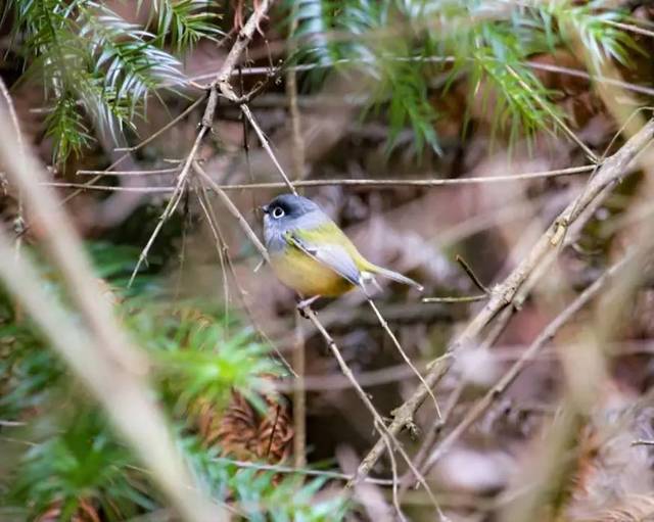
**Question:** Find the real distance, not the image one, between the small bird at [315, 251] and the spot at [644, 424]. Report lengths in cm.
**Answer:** 24.3 cm

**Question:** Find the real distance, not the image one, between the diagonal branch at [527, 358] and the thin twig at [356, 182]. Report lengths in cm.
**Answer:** 12.9 cm

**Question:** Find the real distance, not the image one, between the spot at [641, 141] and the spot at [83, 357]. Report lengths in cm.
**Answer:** 44.5 cm

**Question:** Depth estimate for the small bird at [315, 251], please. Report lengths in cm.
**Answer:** 100.8 cm

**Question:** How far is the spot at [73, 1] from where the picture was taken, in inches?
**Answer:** 31.2 in

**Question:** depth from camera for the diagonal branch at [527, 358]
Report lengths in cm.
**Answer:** 81.7 cm

